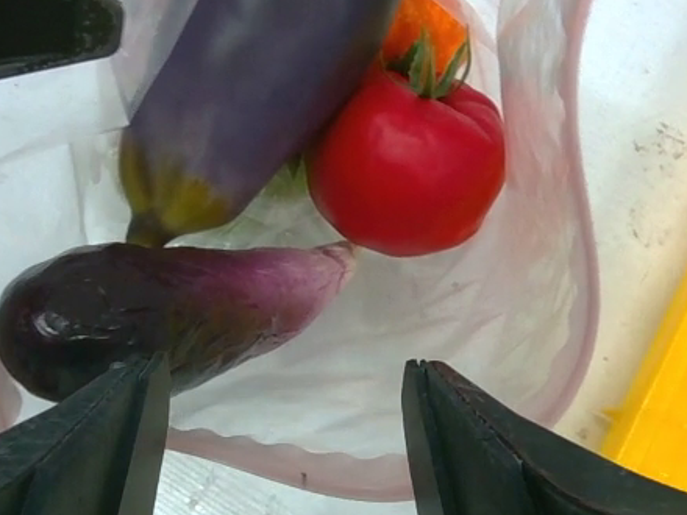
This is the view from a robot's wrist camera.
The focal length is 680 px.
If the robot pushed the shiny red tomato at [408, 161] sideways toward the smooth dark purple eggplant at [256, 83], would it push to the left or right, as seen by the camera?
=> left
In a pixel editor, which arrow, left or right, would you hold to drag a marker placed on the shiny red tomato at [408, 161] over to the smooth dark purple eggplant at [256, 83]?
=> left
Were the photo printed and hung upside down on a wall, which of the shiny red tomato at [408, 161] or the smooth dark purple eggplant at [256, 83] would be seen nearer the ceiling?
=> the shiny red tomato
